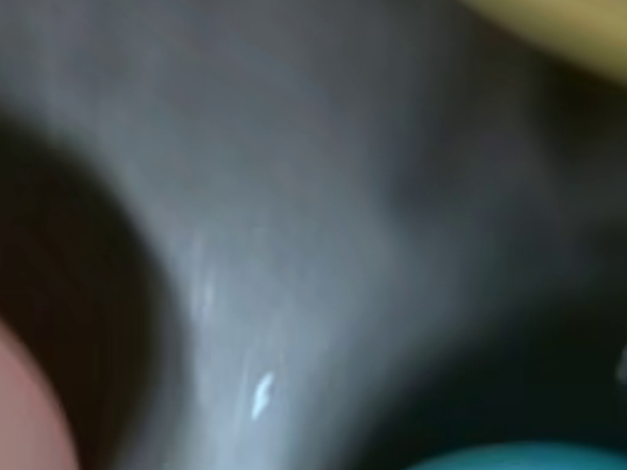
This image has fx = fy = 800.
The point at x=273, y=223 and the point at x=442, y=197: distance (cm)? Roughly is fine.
3 centimetres
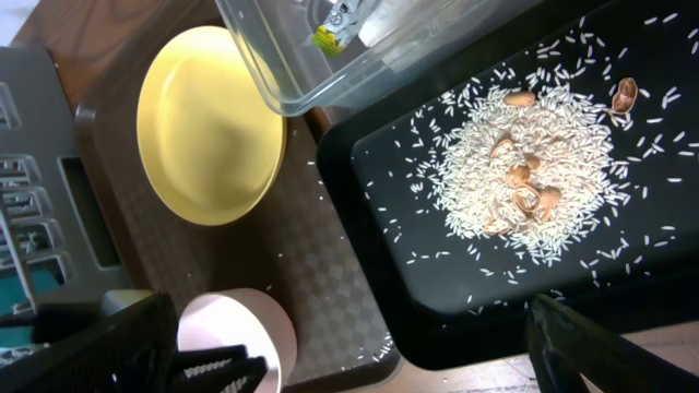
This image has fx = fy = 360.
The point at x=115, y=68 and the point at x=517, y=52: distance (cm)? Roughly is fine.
41 centimetres
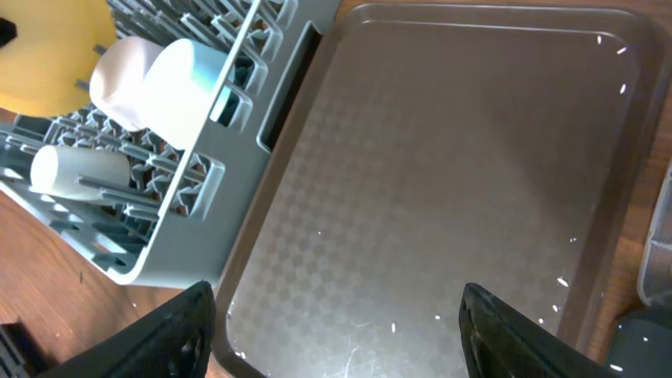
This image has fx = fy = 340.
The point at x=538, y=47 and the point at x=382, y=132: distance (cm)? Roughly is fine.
15 centimetres
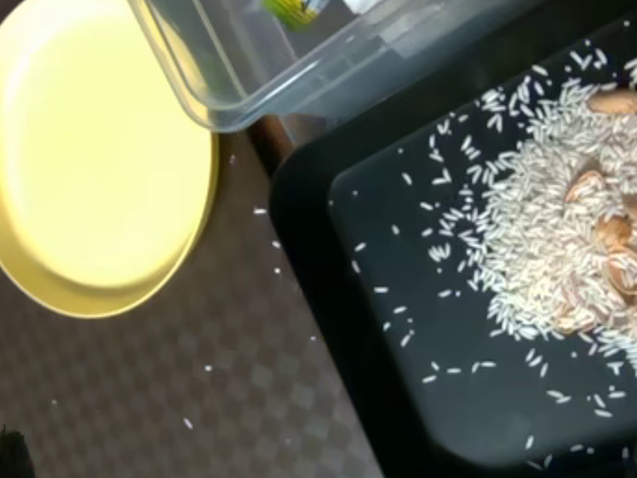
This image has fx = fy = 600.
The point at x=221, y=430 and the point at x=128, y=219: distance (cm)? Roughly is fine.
13 centimetres
